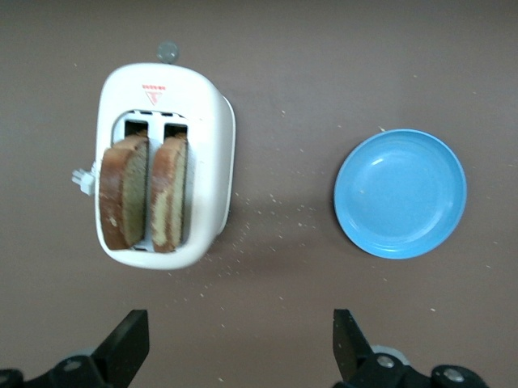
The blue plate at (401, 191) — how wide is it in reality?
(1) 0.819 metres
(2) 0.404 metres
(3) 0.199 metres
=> 3
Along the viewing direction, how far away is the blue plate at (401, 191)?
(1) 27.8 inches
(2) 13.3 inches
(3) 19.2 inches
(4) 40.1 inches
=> 3
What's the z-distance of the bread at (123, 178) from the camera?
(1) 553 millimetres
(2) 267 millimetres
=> 2
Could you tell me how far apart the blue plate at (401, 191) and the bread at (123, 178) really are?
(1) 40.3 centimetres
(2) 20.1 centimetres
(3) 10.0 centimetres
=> 1
